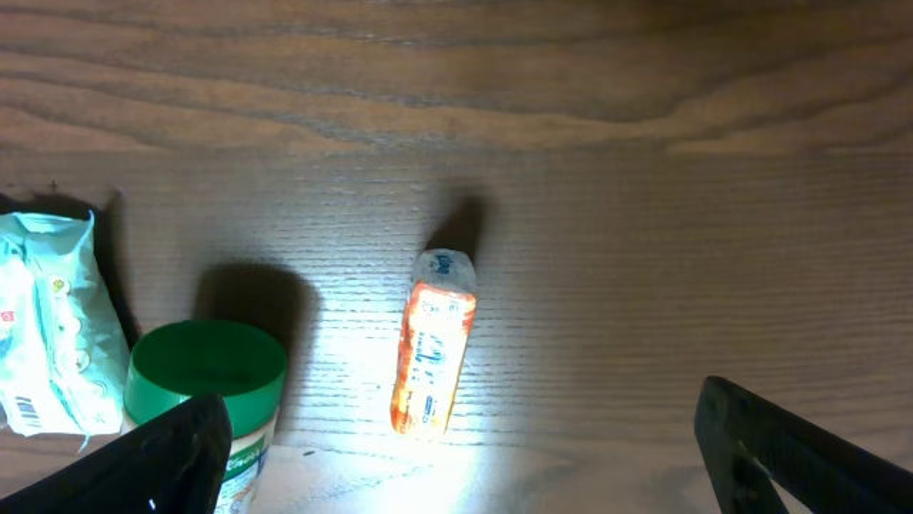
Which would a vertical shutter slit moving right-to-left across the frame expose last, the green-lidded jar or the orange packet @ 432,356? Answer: The green-lidded jar
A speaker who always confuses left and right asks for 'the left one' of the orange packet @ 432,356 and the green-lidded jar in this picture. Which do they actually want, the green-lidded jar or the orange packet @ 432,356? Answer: The orange packet
